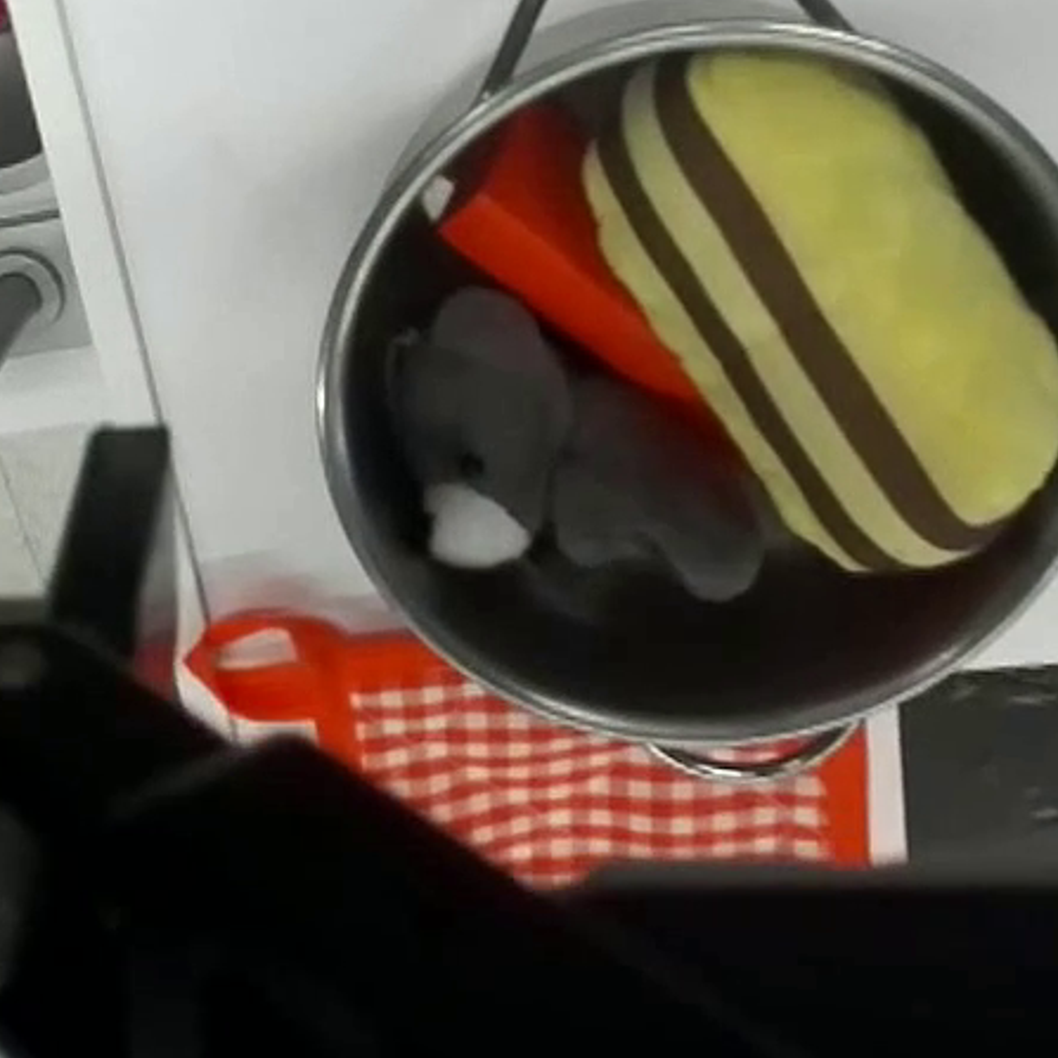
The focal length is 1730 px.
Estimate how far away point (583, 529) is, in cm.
29.3
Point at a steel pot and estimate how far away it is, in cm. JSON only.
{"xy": [675, 673], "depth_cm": 29.2}
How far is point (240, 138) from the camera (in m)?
0.32
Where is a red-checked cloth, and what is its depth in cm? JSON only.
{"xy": [559, 796], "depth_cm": 34.8}
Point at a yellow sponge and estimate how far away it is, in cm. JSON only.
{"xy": [801, 252], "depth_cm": 25.4}
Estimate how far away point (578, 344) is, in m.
0.30
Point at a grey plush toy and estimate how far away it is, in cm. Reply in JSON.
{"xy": [547, 448], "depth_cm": 29.4}
